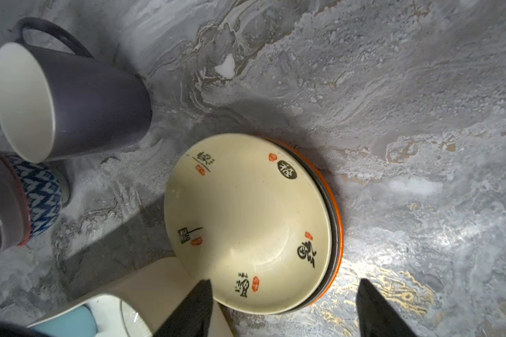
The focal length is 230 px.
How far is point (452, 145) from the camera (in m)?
0.153
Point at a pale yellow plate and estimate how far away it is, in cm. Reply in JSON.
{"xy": [248, 224], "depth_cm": 21.3}
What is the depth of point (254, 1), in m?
0.187
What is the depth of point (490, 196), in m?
0.150
